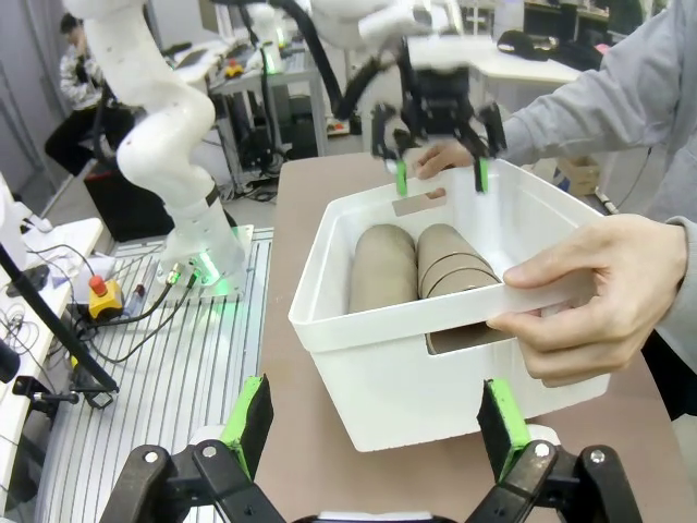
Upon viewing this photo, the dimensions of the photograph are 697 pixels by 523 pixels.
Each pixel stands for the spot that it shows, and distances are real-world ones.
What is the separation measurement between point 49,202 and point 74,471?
11.027ft

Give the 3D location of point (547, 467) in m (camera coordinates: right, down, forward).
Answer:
(0.049, 0.048, 0.081)

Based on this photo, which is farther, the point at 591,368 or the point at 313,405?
the point at 313,405

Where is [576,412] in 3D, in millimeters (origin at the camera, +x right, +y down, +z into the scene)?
(312, 192, 456)

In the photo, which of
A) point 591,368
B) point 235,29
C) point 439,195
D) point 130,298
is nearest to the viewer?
point 591,368

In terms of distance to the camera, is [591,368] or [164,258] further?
[164,258]

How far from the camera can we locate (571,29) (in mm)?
3550

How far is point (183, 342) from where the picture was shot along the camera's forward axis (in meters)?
0.777

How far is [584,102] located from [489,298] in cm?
43.1

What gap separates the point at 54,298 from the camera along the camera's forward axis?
75.6 centimetres

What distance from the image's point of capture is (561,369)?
203 mm

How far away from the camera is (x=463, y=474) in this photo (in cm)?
42.3

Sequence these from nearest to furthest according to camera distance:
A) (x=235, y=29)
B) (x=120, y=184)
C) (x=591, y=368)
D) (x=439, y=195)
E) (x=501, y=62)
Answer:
(x=591, y=368), (x=439, y=195), (x=501, y=62), (x=120, y=184), (x=235, y=29)

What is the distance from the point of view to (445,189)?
49.2cm

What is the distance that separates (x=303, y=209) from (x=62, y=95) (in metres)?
3.954

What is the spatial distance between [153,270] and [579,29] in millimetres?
5013

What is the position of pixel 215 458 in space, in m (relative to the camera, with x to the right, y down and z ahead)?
(-0.031, 0.044, 0.082)

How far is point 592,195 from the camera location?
213.9cm

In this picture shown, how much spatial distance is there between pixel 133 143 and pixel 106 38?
0.195m

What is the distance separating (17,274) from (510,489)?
55.9 centimetres

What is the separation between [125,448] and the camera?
60.5cm

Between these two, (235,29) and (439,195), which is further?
(235,29)

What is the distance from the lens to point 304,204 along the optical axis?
2.734 feet
